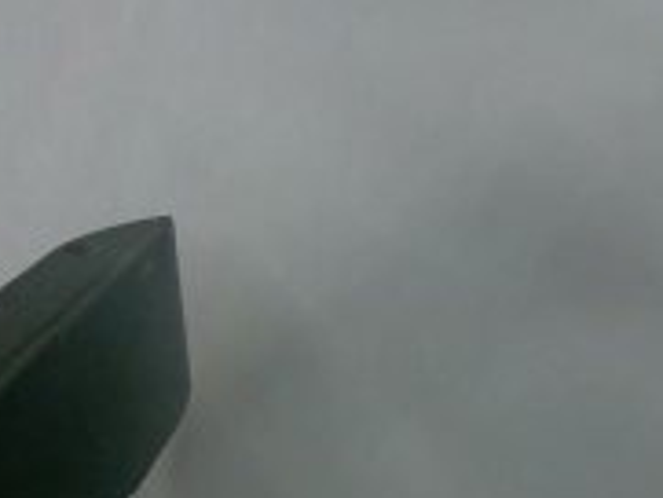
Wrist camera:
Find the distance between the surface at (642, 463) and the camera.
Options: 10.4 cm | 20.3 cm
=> 10.4 cm
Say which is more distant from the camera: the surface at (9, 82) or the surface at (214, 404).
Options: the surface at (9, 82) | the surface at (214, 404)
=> the surface at (9, 82)
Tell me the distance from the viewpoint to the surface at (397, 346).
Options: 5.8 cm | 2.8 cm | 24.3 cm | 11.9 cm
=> 11.9 cm
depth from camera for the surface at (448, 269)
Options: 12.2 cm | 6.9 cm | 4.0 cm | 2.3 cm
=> 12.2 cm
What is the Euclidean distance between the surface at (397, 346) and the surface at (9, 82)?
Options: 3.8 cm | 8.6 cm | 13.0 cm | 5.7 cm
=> 8.6 cm
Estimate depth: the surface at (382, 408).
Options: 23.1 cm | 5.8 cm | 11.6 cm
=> 11.6 cm
